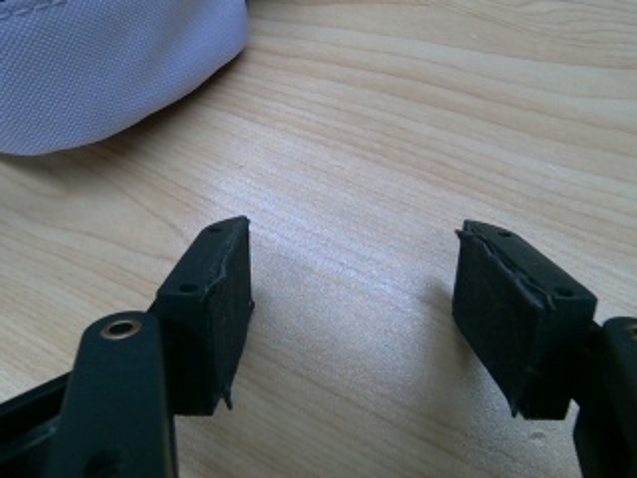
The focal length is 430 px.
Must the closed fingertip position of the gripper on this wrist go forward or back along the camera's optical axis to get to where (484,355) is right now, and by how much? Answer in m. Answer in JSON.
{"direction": "back", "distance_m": 0.031}

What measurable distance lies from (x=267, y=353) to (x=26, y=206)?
83 mm

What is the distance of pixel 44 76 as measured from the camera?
0.096 meters

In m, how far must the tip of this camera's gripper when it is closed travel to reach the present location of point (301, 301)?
0.016

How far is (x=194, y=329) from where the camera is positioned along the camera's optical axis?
6.6 cm

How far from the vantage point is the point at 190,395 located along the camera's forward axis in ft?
0.229

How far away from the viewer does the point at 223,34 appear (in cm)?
13.6

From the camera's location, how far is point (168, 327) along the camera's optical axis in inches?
2.60

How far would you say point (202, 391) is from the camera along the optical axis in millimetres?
69

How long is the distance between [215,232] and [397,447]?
0.194 feet

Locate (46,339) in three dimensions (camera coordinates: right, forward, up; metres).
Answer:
(-0.065, 0.103, -0.024)

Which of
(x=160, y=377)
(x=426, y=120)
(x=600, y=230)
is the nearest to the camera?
(x=160, y=377)

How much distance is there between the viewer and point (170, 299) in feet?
0.212

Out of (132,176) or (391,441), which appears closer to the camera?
(391,441)

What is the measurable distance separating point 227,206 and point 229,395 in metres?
0.061

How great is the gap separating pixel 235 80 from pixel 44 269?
84 millimetres

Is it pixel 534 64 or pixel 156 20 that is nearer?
pixel 156 20

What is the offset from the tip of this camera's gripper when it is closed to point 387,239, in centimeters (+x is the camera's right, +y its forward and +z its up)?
(1.0, 0.5, 0.6)

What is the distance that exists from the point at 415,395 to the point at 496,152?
7.8 cm

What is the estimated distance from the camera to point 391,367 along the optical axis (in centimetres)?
10.0

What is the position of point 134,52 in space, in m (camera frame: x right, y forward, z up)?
(-0.047, 0.109, 0.047)

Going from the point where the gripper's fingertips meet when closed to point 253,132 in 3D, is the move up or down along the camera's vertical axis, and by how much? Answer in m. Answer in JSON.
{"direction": "up", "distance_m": 0.040}

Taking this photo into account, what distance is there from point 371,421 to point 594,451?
1.71 inches

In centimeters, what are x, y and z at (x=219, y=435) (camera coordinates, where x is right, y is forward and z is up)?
(-2.1, 9.3, -4.2)

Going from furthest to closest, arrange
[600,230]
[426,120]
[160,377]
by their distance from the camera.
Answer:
[426,120], [600,230], [160,377]

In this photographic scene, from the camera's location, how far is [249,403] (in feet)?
0.316

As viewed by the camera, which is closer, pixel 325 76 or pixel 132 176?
pixel 132 176
